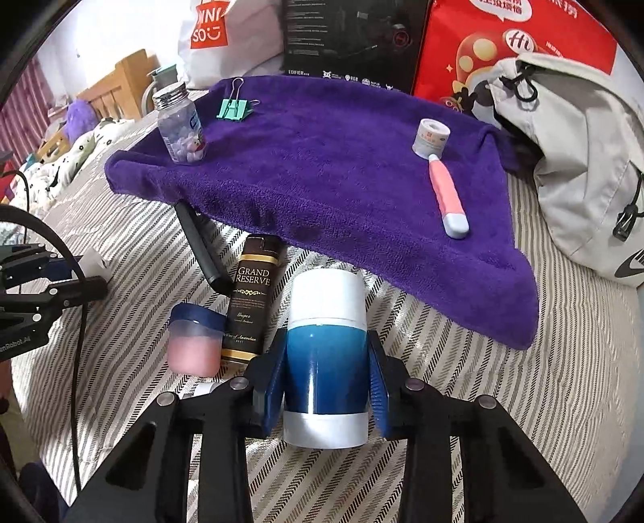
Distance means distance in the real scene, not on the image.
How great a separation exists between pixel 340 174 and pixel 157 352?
178 mm

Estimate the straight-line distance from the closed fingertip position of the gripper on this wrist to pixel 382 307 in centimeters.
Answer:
3.5

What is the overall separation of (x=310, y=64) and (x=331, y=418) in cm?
42.0

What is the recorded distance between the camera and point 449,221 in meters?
0.149

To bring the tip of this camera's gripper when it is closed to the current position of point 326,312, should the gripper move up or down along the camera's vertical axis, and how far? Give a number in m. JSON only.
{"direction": "up", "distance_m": 0.021}

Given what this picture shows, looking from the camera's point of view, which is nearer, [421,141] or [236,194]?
[236,194]

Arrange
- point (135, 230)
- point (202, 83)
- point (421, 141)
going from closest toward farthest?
point (135, 230)
point (421, 141)
point (202, 83)

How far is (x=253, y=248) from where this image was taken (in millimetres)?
141

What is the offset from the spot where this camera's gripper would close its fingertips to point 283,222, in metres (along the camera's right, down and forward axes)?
(-0.025, -0.065, 0.005)

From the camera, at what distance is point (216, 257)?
0.133 metres

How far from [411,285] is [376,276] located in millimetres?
22

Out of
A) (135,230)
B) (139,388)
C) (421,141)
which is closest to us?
(139,388)

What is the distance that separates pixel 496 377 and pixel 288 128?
10.65 inches

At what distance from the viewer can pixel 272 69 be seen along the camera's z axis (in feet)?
0.980

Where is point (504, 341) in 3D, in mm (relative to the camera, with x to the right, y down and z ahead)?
(108, 42, 119)

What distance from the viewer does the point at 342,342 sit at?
3.63 inches

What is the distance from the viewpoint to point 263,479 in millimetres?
88

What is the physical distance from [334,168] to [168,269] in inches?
5.74

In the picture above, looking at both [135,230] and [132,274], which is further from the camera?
[135,230]

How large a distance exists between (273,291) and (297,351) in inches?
2.04

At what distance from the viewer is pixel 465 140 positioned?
0.202m

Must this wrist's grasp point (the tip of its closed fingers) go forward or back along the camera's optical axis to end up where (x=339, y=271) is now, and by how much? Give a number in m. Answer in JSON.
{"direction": "back", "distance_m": 0.022}

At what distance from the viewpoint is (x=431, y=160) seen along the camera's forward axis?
7.17 inches

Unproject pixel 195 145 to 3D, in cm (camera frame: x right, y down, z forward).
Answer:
(-11.9, -11.6, 17.9)

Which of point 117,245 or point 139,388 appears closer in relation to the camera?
point 139,388

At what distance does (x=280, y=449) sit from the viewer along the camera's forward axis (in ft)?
0.318

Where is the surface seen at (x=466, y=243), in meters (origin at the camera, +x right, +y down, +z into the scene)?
(0.095, -0.021, 0.149)
